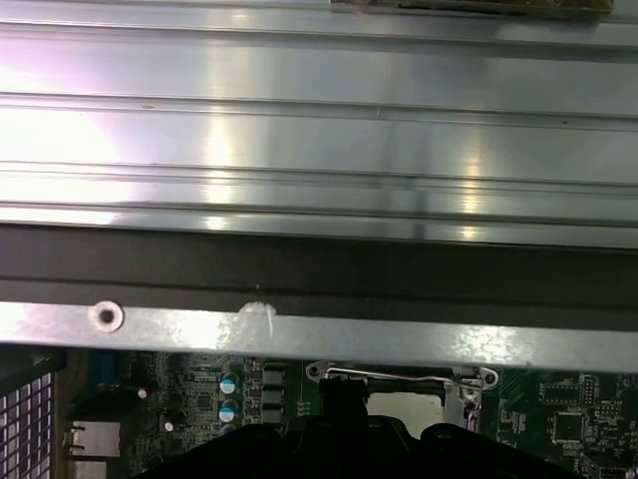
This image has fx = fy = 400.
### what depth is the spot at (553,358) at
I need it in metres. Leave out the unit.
0.061

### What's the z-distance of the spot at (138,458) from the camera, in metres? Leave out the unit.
0.216

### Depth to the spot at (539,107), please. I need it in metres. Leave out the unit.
0.235

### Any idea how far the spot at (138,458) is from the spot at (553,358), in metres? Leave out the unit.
0.230

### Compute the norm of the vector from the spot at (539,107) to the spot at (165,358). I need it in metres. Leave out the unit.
0.262

